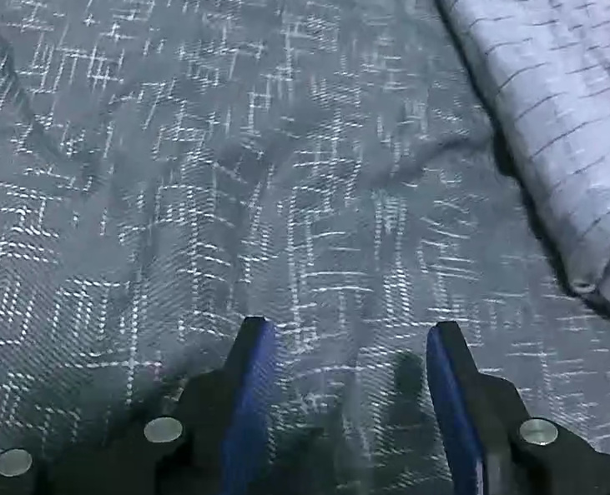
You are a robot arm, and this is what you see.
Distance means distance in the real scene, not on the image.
distance between the point at column 296, row 462 and the point at column 583, row 237: 129 millimeters
the point at column 607, row 124 distance from viewpoint: 220 millimeters
estimated 3D distance, the point at column 293, row 459 to the point at column 607, row 124: 212 millimeters
the point at column 583, row 237 camera range: 173 millimeters
